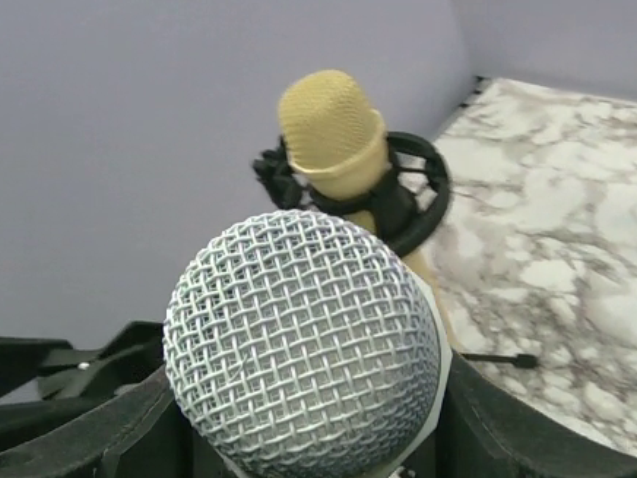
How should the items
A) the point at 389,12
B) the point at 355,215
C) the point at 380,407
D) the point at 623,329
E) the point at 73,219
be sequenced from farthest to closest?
the point at 389,12
the point at 73,219
the point at 623,329
the point at 355,215
the point at 380,407

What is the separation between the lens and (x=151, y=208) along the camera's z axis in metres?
0.643

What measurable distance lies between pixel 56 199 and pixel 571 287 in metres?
0.518

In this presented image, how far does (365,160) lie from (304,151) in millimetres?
29

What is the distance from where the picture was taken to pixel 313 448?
0.092 metres

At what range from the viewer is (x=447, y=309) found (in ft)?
1.976

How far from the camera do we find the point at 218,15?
617 mm

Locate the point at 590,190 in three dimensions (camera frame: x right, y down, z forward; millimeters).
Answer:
(299, -53, 617)

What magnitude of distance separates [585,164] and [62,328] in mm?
612

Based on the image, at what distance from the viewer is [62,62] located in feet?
1.800

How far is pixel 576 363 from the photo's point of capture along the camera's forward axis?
501 millimetres

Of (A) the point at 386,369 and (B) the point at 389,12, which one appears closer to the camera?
(A) the point at 386,369

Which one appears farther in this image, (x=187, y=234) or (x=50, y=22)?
(x=187, y=234)

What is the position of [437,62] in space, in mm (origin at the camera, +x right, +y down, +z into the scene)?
(168, -248, 815)

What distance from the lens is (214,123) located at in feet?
2.141

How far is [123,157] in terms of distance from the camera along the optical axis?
608mm

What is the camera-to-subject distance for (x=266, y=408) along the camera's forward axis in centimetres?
9.3

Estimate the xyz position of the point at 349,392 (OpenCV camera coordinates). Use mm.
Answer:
(5, 25, 93)

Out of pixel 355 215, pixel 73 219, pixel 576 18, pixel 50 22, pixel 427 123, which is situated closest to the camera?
pixel 355 215

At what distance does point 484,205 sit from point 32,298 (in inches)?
19.97

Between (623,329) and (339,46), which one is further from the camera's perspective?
(339,46)

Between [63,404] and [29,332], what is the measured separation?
1.183 feet

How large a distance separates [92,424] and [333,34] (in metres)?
0.677
